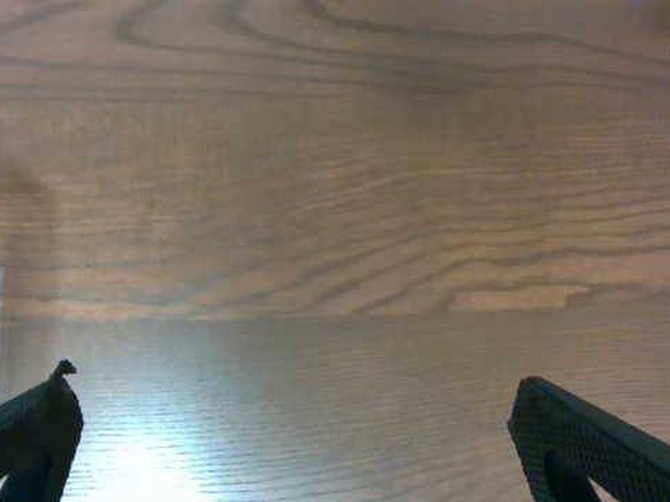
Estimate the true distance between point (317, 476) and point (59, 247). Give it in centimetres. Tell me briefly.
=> Roughly 29.0 centimetres in a straight line.
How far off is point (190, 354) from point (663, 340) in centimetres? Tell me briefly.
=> About 40.1 centimetres.
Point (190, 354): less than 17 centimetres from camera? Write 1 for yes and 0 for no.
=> 0
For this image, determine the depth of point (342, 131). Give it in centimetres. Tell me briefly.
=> Its depth is about 39.9 centimetres.
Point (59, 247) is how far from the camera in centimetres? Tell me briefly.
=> The camera is 36.6 centimetres from point (59, 247).
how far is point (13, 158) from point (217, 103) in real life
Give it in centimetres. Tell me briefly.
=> approx 18.5 centimetres
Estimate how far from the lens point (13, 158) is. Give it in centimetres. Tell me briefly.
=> The depth is 36.8 centimetres.
